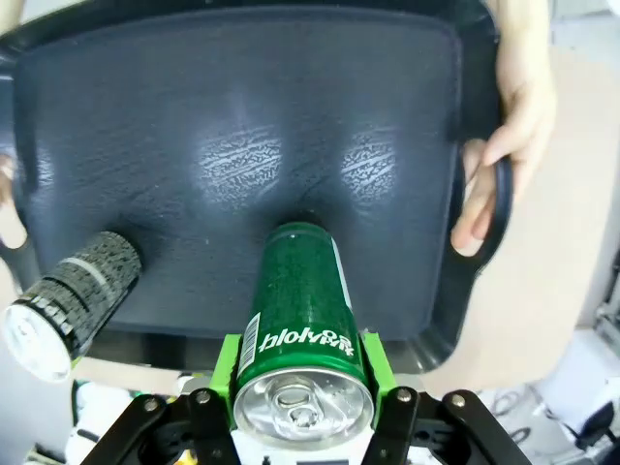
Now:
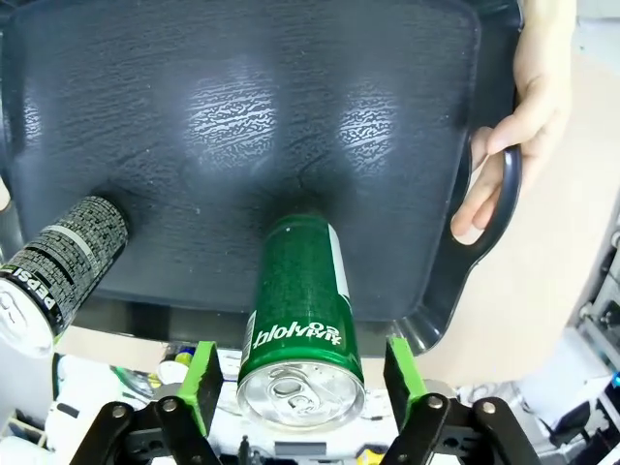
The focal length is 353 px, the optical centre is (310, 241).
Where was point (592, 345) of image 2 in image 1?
[611, 345]
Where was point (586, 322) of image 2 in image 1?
[603, 322]
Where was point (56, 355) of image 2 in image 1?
[75, 383]
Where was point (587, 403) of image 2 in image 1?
[610, 403]
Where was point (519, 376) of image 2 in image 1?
[533, 379]
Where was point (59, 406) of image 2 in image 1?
[79, 432]
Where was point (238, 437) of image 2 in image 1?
[260, 458]
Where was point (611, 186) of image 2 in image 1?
[607, 176]
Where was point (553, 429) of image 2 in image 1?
[578, 433]
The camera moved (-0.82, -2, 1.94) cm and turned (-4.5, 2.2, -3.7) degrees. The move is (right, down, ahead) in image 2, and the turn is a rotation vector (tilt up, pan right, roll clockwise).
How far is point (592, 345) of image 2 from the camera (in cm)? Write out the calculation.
Match in image 1: (611, 345)
Lens distortion: too large to triangulate
Depth by eye ≈ 155.7 cm
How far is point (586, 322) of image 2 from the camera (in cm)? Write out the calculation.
Match in image 1: (603, 322)
Lens distortion: too large to triangulate
Depth by eye ≈ 160.1 cm
